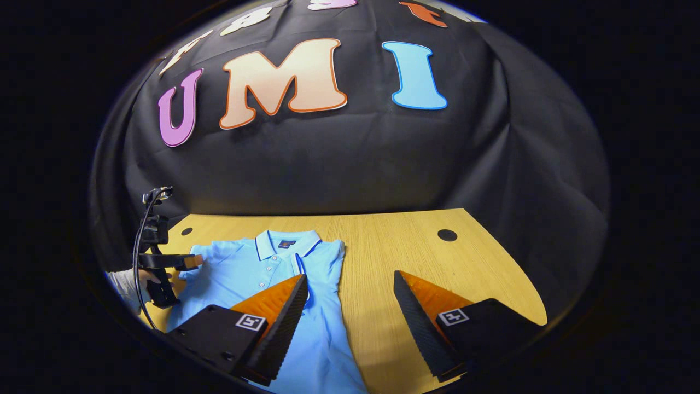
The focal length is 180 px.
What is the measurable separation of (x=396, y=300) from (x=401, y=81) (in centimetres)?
56.2

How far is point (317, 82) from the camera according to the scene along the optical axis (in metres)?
0.337

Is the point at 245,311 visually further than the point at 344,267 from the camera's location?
No

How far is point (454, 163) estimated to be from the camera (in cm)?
46.8

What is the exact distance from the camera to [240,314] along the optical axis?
0.063 metres

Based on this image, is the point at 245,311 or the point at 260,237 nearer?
the point at 245,311

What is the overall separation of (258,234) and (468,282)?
541mm

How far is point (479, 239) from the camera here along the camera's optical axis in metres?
0.354

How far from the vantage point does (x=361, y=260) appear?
346mm

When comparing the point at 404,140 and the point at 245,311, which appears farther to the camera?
the point at 404,140

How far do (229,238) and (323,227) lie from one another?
0.963 feet

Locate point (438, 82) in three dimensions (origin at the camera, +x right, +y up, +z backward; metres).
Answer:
(0.254, 0.386, -0.337)

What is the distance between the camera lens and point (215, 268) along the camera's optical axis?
11.37 inches

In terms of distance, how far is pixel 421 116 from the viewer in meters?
0.389

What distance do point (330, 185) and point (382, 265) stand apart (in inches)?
10.98

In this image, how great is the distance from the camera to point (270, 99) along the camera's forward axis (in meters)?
0.343

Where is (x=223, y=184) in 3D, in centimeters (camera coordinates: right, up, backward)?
(-41.7, 6.3, -45.9)

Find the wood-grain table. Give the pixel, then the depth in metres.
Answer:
[394,241], 0.399 metres
